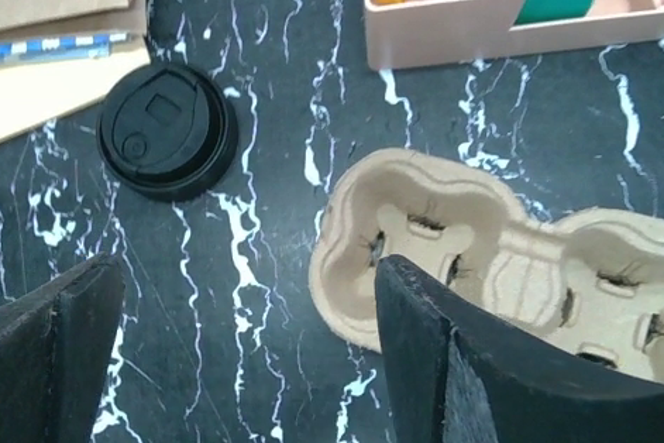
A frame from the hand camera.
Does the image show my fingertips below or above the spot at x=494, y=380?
above
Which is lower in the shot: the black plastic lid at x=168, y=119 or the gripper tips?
the gripper tips
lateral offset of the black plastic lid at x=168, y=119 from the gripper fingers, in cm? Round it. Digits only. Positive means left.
+6
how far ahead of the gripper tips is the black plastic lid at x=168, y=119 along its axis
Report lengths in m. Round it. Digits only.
0.20
